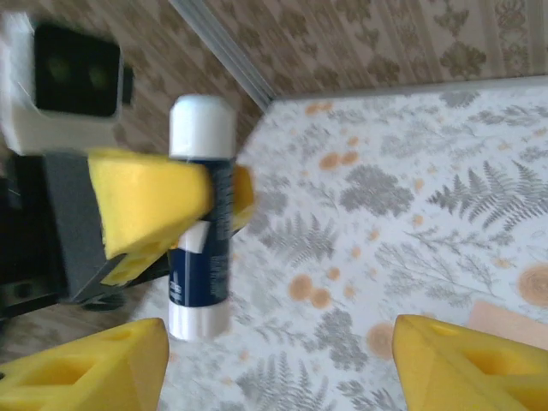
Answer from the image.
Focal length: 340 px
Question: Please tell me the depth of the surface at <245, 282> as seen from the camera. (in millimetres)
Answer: 572mm

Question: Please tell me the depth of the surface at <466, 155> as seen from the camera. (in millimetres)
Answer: 455mm

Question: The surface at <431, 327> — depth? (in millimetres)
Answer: 81mm

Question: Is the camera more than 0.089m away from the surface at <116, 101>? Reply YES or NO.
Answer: YES

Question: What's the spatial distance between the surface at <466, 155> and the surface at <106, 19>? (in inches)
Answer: 27.0in

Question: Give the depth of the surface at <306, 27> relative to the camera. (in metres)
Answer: 0.641m

